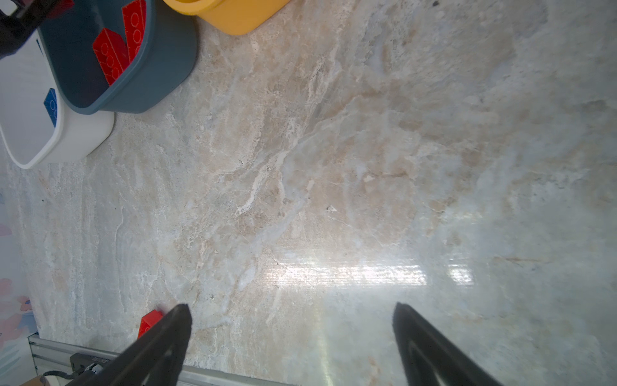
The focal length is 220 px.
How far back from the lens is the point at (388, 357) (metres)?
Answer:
Estimated at 0.202 metres.
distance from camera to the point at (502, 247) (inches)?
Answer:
Close to 6.3 inches.
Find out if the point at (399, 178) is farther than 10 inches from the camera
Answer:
no
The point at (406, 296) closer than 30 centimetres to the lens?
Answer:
yes
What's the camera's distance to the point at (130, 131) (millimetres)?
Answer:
About 299 millimetres.
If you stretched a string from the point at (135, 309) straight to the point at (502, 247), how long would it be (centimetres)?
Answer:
~46.6 centimetres
